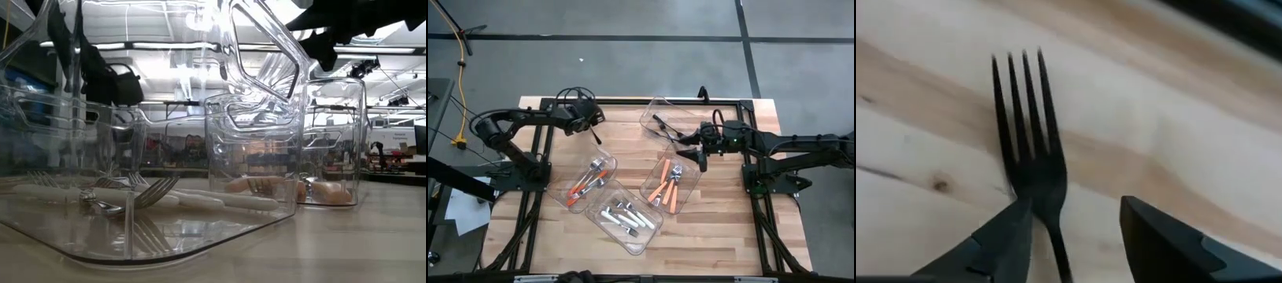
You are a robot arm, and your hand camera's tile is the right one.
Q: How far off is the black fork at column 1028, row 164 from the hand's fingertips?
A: 30mm
